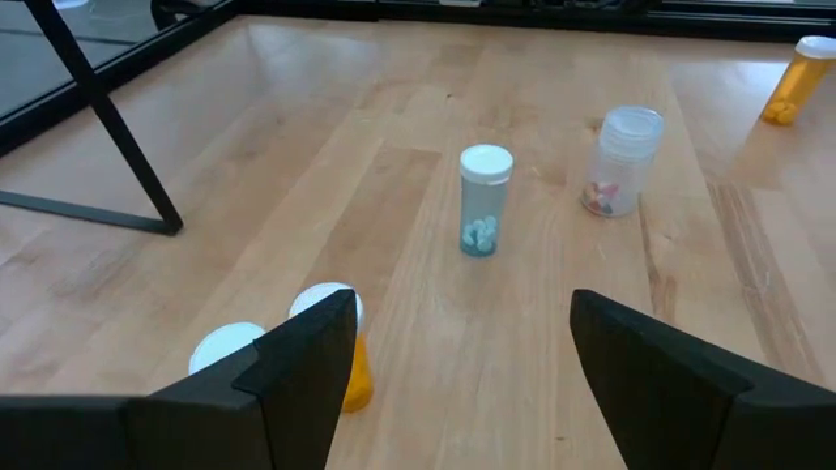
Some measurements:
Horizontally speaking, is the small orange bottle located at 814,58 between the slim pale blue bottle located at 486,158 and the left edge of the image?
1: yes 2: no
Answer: 2
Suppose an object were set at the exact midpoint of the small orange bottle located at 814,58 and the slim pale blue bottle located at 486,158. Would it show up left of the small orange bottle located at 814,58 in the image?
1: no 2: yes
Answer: 2
